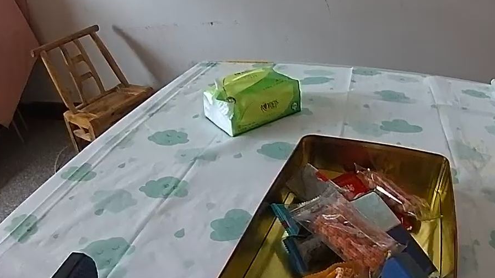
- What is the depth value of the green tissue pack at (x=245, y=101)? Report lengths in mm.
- 503 millimeters
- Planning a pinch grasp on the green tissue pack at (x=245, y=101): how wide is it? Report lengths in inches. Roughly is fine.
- 4 inches
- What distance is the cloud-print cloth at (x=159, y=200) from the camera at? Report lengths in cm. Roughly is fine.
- 40 centimeters
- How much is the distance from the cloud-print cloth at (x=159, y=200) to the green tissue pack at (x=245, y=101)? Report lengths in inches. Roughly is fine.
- 8 inches
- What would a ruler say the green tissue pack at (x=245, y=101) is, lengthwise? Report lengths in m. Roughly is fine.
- 0.16 meters
